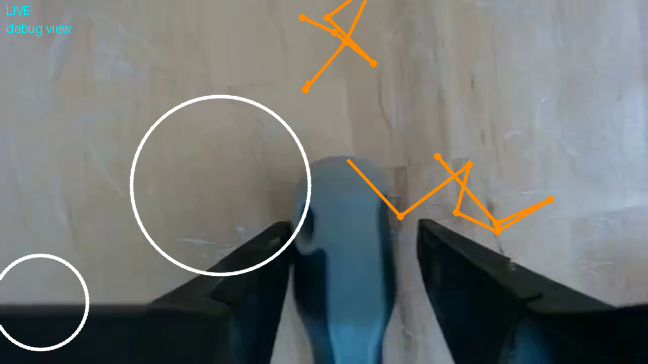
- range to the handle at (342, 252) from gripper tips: 0.7 inches
